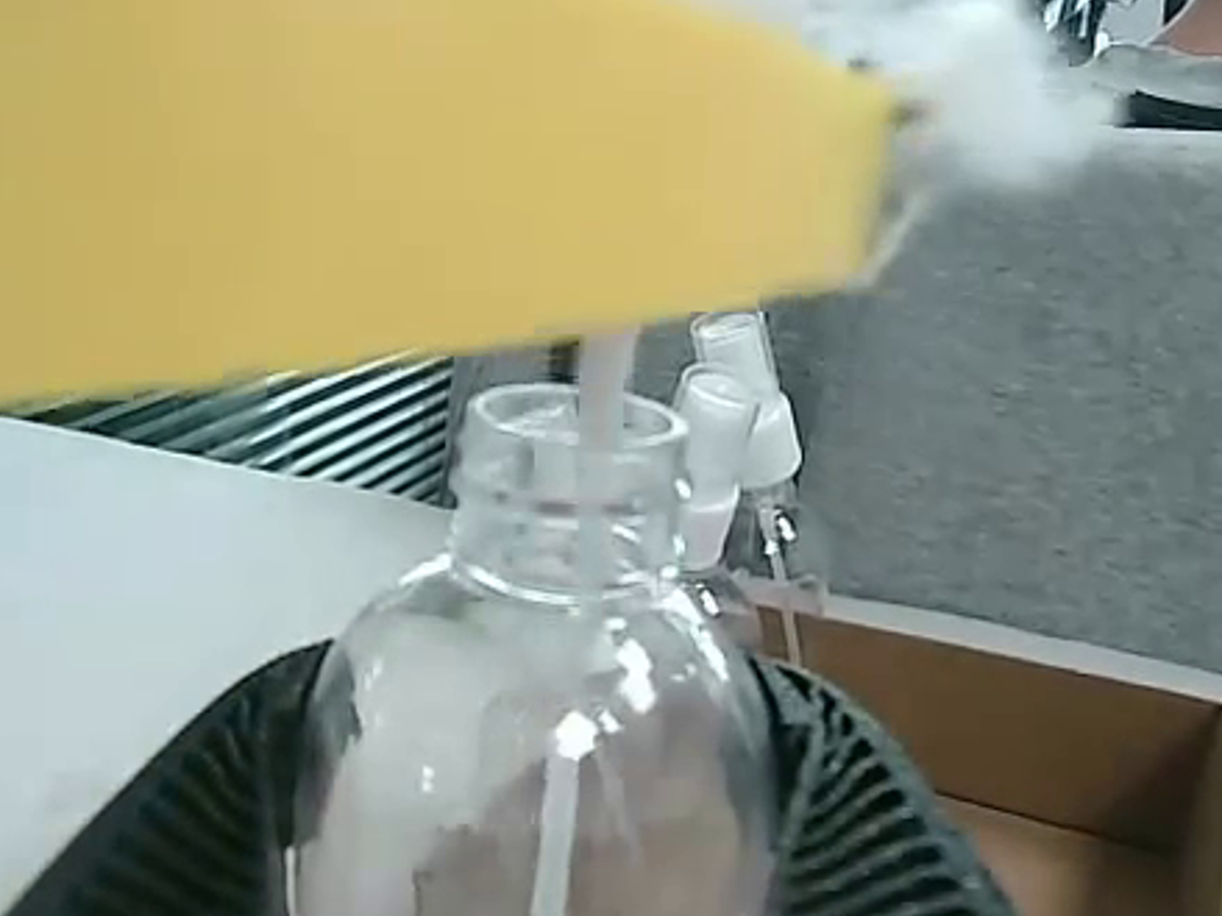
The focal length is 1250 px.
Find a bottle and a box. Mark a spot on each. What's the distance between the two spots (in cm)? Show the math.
Bottle: at (538, 817), depth ≈ 10.7 cm
Box: at (1095, 789), depth ≈ 33.3 cm
Offset across the image ≈ 15.1 cm
Depth offset = 33.3 - 10.7 = 22.6 cm
Distance = sqrt(offset across the image^2 + depth offset^2) = sqrt(15.1^2 + 22.6^2) = 27.2 cm
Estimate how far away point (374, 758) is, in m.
0.110
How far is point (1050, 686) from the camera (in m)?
0.331
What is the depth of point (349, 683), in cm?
11.5
